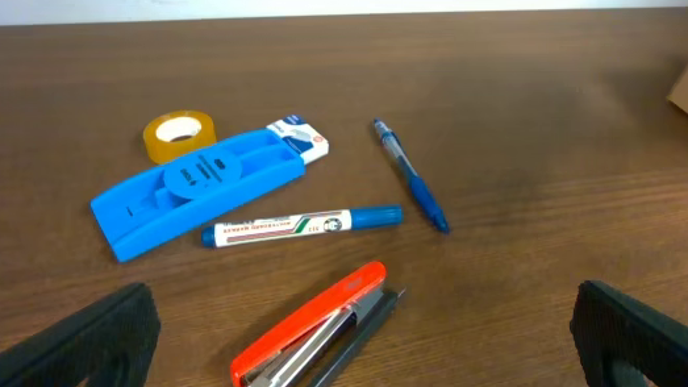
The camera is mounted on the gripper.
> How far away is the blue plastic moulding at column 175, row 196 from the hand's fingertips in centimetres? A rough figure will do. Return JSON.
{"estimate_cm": 24}
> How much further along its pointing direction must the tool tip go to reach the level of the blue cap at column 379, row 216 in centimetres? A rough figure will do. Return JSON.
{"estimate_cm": 19}
